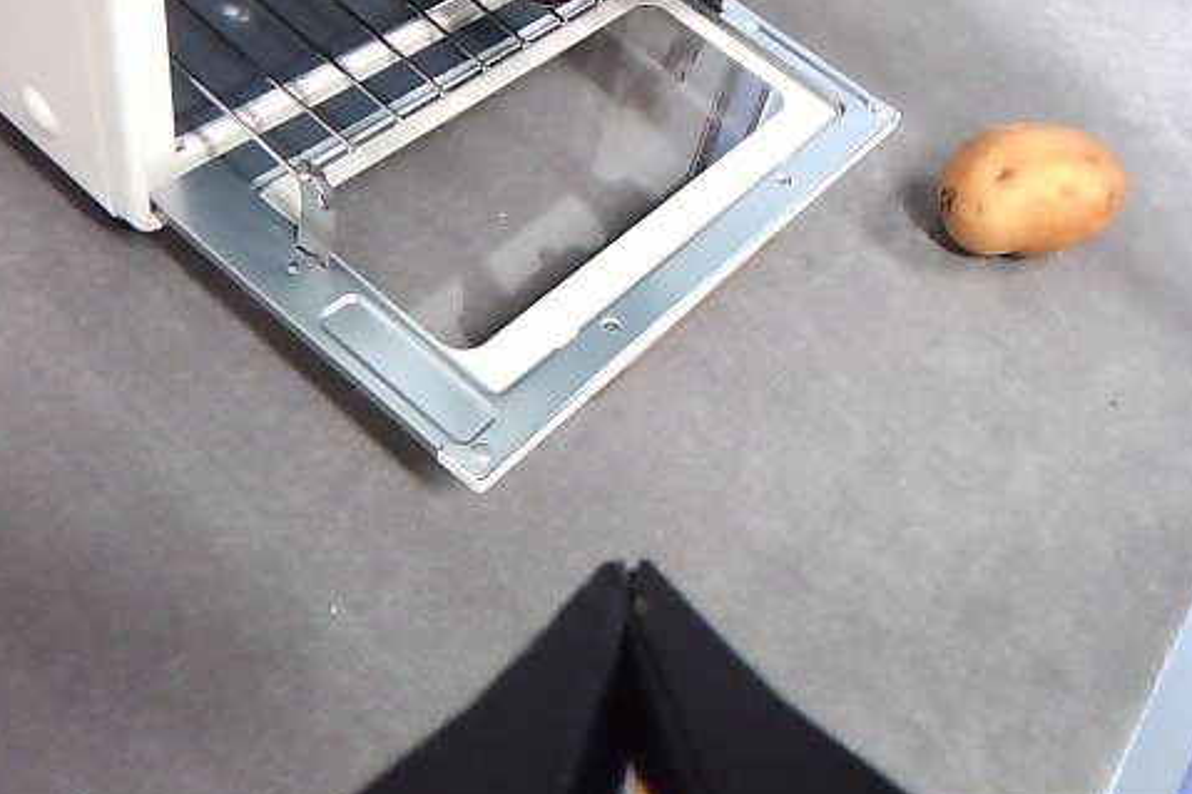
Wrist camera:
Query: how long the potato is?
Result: 0.088m
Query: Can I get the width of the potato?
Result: 0.061m
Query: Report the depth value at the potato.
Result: 0.524m
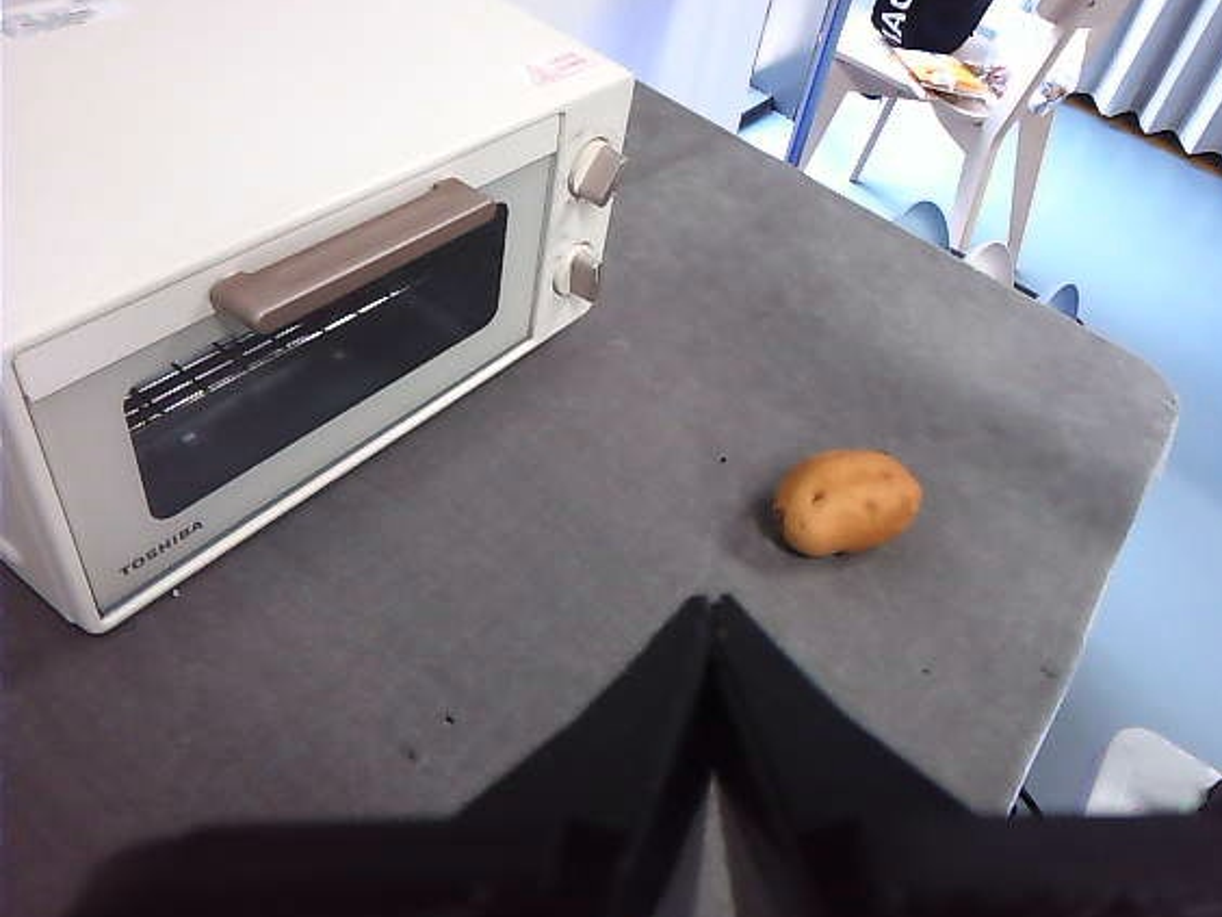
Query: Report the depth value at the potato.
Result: 0.580m
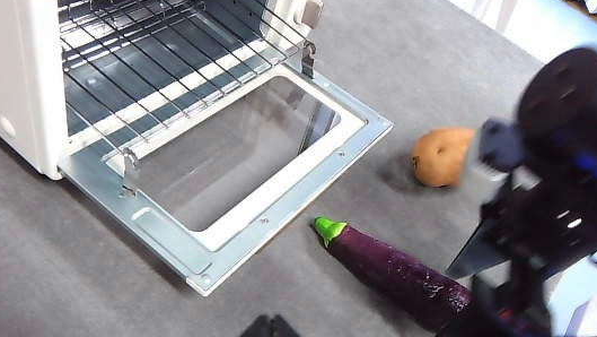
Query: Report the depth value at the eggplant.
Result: 0.436m
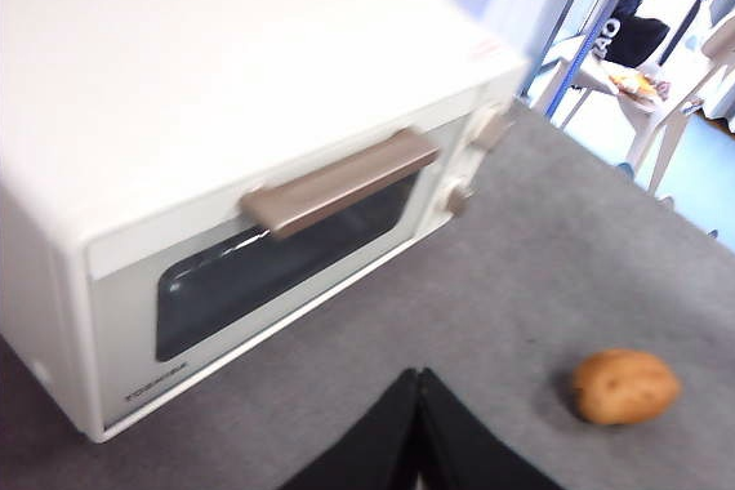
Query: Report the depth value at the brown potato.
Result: 0.478m
